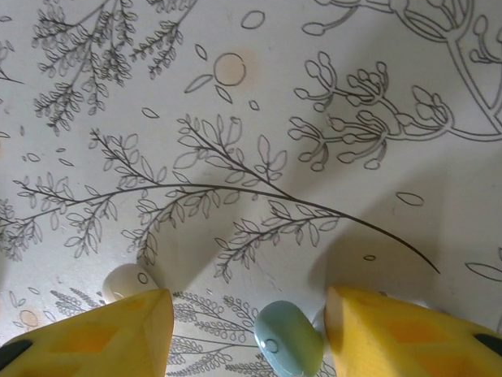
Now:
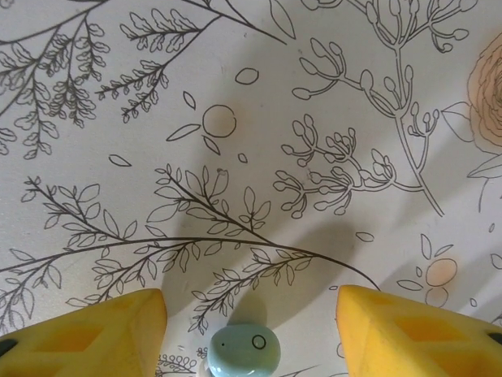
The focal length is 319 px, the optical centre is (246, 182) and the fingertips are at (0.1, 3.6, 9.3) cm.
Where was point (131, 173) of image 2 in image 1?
[159, 124]
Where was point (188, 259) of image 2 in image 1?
[210, 206]
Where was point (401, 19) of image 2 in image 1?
out of view
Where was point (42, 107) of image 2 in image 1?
[97, 73]
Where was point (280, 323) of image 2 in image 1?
[306, 286]
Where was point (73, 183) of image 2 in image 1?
[119, 133]
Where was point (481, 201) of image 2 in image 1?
out of view
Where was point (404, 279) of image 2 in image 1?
[478, 262]
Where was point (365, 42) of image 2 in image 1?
out of view
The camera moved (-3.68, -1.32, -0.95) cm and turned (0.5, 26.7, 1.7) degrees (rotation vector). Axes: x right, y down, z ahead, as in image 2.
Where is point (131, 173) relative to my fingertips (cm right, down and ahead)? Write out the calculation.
In image 1: (159, 124)
Lens distortion: small
Corrected for the turn = (159, 124) rotated by (-0.5, -26.7, -1.7) degrees = (-43, 116)
Parallax in x = -43 - 131 = -174 px
Pixels from centre = -43 - 246 = -289 px
Depth = (focal length * move right - pixels from centre * move ahead) / parallax = (319 * (-3.68) - (-289) * (-0.95)) / (-174) = (-1173.92 - 274.55) / (-174) = -1448.47 / (-174) = 8.3 cm
Right of the camera = (x - centre x) * depth / focal length = (131 - 246) * 8.3 / 319 = -3.0 cm
Down from the camera = (y - centre y) * depth / focal length = (173 - 182) * 8.3 / 319 = -0.2 cm
From the fingertips = (right, down, depth) - fingertips = (-3.0, -0.2, 8.3) - (0.1, 3.6, 9.3) = (-3.1, -3.8, -1.0) cm
Between the fingers? no
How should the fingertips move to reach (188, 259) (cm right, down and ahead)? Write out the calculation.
In image 1: (210, 206)
Lens distortion: small
Corrected for the turn = (210, 206) rotated by (-0.5, -26.7, -1.7) degrees = (39, 217)
Parallax in x = 39 - 188 = -149 px
Pixels from centre = 39 - 246 = -207 px
Depth = (focal length * move right - pixels from centre * move ahead) / parallax = (319 * (-3.68) - (-207) * (-0.95)) / (-149) = (-1173.92 - 196.65) / (-149) = -1370.57 / (-149) = 9.2 cm
Right of the camera = (x - centre x) * depth / focal length = (188 - 246) * 9.2 / 319 = -1.7 cm
Down from the camera = (y - centre y) * depth / focal length = (259 - 182) * 9.2 / 319 = 2.2 cm
From the fingertips = (right, down, depth) - fingertips = (-1.7, 2.2, 9.2) - (0.1, 3.6, 9.3) = (-1.8, -1.4, -0.1) cm
Between the fingers? maybe
